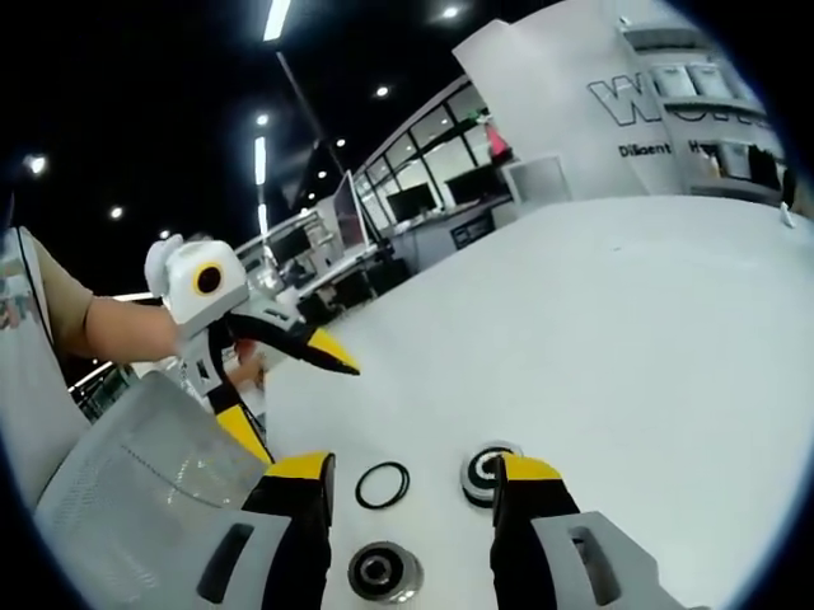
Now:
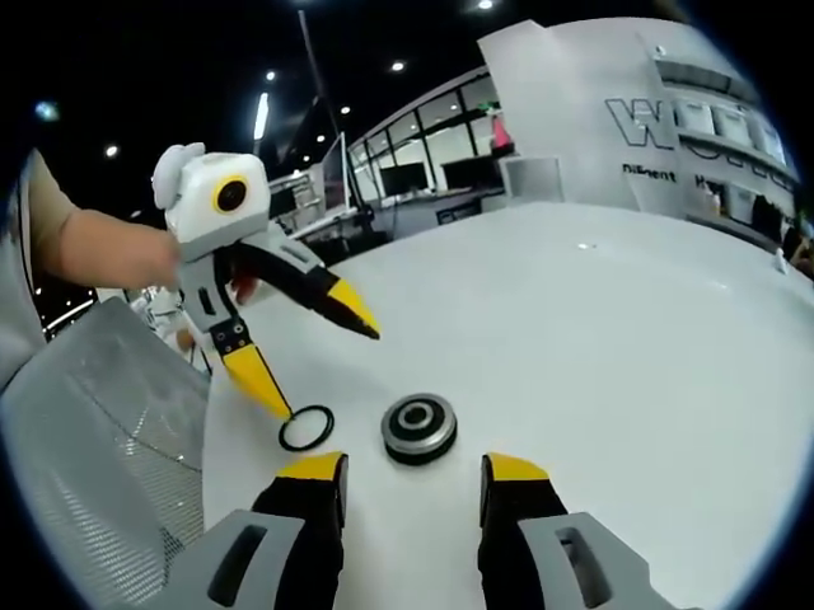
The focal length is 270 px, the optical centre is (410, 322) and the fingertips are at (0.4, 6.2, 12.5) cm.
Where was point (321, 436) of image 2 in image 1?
[398, 494]
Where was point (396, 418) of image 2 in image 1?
[473, 468]
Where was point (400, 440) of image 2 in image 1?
[476, 488]
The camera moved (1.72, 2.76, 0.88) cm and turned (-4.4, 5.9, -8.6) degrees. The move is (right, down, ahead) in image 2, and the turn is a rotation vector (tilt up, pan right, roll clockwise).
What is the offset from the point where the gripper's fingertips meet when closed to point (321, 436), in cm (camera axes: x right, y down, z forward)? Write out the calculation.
In image 1: (398, 494)
Lens distortion: too large to triangulate
Depth ≈ 16.4 cm
Right of the camera ≈ -6.0 cm
Down from the camera ≈ 7.7 cm
From the fingertips = (right, down, depth) - fingertips = (-6.0, 7.7, 16.4) - (0.4, 6.2, 12.5) = (-6.4, 1.5, 3.9) cm
Is that point where the fingertips would close? no
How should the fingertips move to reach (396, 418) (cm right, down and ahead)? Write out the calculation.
In image 1: (473, 468)
Lens distortion: too large to triangulate
Depth ≈ 14.4 cm
Right of the camera ≈ -0.8 cm
Down from the camera ≈ 5.4 cm
From the fingertips = (right, down, depth) - fingertips = (-0.8, 5.4, 14.4) - (0.4, 6.2, 12.5) = (-1.2, -0.8, 1.9) cm
Is that point where the fingertips would close? no
